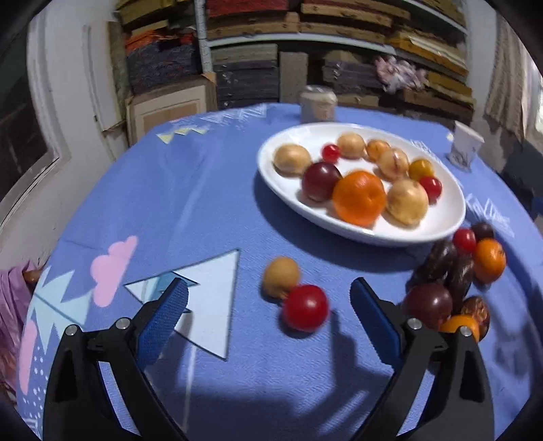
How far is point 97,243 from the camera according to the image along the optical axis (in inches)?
7.24

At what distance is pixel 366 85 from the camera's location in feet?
3.216

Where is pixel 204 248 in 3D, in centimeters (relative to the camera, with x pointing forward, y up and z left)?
(18.0, -2.2, 5.7)

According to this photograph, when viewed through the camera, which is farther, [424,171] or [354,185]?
[424,171]

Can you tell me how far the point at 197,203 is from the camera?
22.4 centimetres

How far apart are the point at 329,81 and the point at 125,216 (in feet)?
4.175

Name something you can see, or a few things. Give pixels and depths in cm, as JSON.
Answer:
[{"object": "tan loquat", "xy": [280, 276], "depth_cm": 13.1}, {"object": "red tomato", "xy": [305, 308], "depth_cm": 11.2}, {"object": "white oval plate", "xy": [272, 163], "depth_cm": 23.1}]

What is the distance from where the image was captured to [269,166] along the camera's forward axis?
223mm

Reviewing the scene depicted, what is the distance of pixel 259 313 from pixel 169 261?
0.094 m

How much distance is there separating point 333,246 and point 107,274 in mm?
217

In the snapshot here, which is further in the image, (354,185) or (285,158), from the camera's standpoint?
(285,158)

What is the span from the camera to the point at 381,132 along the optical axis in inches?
11.10

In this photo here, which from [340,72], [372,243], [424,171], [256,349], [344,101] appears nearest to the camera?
[256,349]

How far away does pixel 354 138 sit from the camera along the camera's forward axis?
0.254 metres

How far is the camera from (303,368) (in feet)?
0.348

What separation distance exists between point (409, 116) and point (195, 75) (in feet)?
4.565

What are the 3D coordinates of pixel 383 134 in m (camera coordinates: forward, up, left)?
(0.280, 0.146, -0.188)

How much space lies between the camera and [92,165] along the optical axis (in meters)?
0.883
